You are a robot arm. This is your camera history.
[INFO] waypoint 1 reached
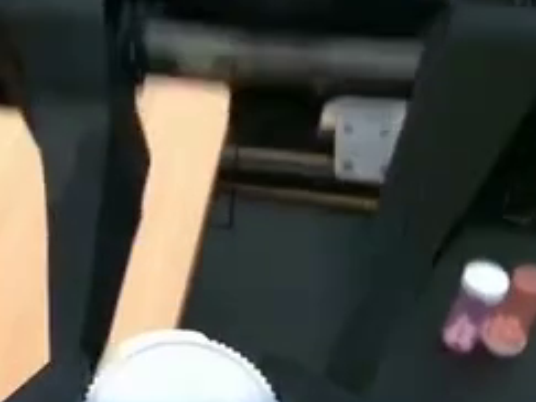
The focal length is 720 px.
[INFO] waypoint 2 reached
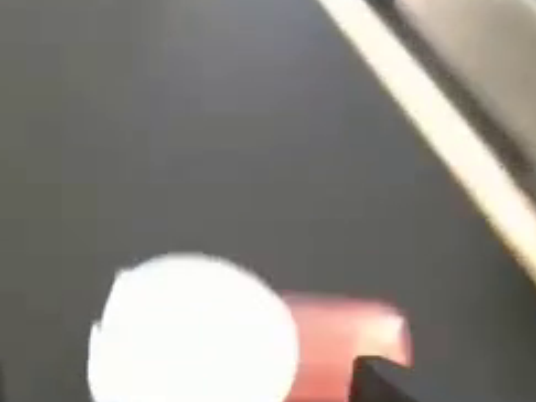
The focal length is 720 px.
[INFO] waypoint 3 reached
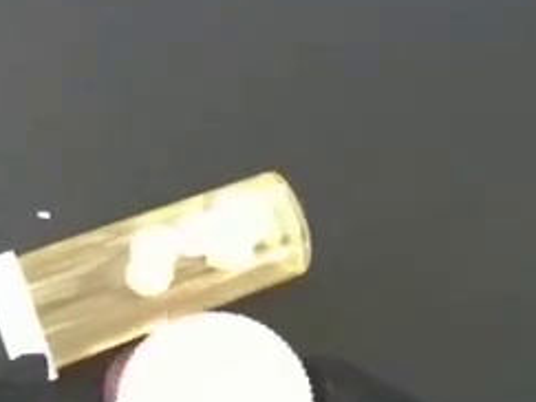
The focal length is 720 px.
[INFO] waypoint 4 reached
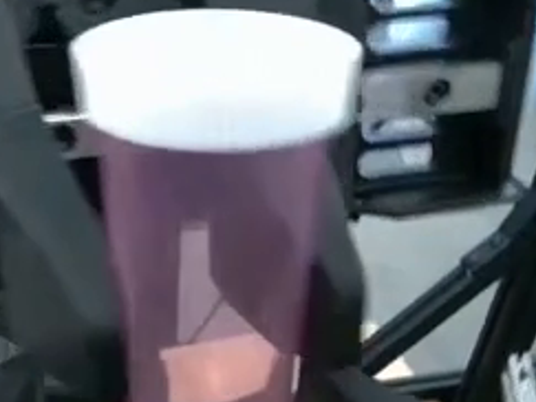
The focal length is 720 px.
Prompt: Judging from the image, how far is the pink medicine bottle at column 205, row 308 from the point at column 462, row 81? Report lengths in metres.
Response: 0.115 metres

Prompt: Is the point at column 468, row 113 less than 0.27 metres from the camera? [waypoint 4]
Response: yep

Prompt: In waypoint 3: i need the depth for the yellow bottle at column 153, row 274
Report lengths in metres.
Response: It's about 0.138 metres away.

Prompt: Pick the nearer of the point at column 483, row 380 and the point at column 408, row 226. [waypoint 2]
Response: The point at column 483, row 380, by the look of it.

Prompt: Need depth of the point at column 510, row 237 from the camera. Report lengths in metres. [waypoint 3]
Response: Around 0.179 metres.

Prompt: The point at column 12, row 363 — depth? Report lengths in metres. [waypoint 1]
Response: Depth: 0.293 metres.

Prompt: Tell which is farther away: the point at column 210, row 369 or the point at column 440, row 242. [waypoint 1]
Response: The point at column 440, row 242, it's more distant.

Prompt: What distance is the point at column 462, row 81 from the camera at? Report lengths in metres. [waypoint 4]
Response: Somewhere near 0.175 metres.

